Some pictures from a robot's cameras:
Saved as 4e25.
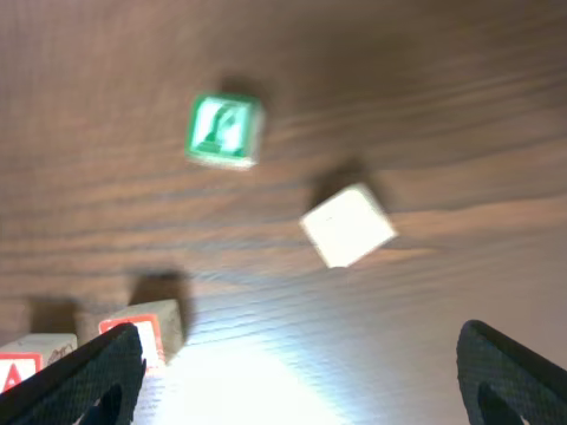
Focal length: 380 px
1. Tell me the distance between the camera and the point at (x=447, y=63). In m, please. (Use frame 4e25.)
0.208 meters.
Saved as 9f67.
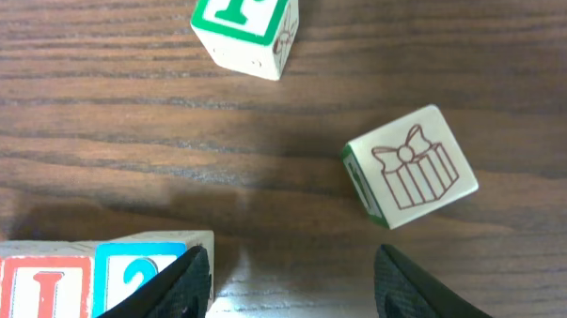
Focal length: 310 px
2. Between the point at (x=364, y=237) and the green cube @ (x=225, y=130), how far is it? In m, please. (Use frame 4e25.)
0.085 meters.
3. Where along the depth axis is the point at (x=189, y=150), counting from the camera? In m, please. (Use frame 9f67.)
0.129 meters.
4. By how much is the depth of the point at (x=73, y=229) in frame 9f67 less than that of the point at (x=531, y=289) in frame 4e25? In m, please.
0.078 meters.
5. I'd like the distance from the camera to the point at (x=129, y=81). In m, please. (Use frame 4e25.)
0.222 meters.
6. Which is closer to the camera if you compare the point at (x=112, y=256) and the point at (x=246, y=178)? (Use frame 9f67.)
The point at (x=112, y=256).
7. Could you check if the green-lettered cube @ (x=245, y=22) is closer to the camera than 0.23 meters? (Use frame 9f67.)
Yep.
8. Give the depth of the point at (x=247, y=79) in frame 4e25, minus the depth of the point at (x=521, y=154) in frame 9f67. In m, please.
0.097 meters.
